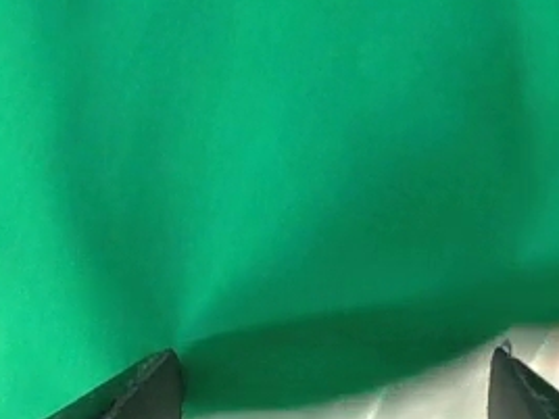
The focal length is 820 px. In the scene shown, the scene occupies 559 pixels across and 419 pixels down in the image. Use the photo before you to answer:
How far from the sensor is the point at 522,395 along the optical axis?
11.5cm

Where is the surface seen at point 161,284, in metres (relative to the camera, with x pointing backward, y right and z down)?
(-0.173, -0.024, 0.016)

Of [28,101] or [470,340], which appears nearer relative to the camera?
[470,340]

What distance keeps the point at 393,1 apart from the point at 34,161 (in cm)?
8.7

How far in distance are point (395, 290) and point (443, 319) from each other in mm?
10

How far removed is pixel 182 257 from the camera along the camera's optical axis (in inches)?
6.69

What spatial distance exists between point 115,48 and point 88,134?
19 millimetres

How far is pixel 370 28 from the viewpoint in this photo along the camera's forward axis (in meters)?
0.151

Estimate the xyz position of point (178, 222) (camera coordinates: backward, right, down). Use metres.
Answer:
(-0.170, -0.020, 0.003)

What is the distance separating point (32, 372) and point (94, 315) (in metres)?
0.025

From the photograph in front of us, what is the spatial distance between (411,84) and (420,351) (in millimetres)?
50

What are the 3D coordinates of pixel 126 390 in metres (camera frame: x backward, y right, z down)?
(-0.125, -0.023, 0.027)

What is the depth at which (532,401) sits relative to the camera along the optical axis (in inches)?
4.41

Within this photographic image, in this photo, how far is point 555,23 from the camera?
13.8cm

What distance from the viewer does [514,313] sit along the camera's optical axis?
146 millimetres

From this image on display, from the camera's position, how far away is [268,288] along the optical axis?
157mm

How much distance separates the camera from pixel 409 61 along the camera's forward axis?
0.148m

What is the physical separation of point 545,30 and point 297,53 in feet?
0.149

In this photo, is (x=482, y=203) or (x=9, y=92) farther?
(x=9, y=92)

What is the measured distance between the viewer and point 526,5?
140 mm

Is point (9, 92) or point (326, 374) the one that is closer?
point (326, 374)
